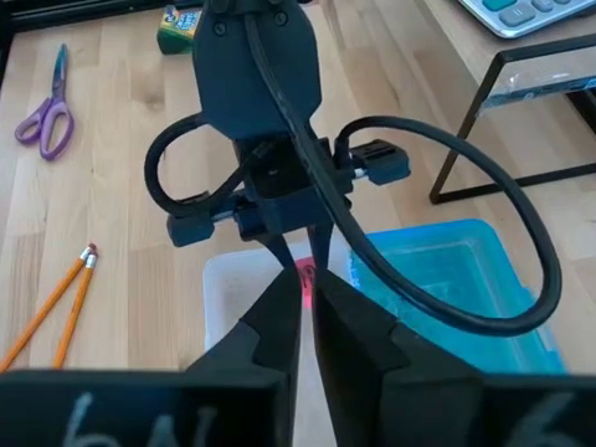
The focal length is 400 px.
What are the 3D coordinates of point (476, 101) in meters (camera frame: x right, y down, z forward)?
(0.134, -0.092, 0.314)

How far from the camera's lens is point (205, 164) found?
1.500 ft

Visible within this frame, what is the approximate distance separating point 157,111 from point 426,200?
0.34 m

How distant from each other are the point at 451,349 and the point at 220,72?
304mm

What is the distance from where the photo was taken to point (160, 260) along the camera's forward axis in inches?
15.74

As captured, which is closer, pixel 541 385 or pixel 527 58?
pixel 541 385

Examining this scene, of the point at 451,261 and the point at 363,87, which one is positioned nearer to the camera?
the point at 451,261

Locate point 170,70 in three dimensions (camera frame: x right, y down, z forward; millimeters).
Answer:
(-173, -209, 532)

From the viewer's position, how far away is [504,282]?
0.38 m

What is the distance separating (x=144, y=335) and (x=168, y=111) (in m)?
0.28

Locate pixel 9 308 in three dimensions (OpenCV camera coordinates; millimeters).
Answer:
(-287, 85, 374)

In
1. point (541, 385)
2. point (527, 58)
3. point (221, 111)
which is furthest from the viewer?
point (527, 58)

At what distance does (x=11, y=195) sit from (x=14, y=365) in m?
0.20

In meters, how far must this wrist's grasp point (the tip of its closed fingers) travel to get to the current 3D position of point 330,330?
0.03

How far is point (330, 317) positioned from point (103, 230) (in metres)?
0.40

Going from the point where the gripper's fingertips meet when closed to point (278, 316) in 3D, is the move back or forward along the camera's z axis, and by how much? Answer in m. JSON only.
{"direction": "back", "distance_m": 0.033}

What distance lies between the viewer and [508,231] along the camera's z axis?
418mm

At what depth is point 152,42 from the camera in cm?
55.9

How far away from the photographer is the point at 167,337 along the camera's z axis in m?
0.36

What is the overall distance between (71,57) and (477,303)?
0.60 m

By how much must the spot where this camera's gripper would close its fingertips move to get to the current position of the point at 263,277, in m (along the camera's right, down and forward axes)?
(-0.035, 0.034, 0.283)

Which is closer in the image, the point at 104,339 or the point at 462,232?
the point at 104,339

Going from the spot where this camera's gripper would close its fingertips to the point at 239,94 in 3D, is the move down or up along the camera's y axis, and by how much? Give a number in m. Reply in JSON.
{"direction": "up", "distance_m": 0.080}

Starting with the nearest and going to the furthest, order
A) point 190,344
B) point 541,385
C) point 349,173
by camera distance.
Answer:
point 541,385 → point 349,173 → point 190,344

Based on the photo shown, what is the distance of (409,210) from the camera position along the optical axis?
43.0cm

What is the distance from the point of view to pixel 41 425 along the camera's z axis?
0.109 feet

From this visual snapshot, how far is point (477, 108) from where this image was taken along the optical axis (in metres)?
0.31
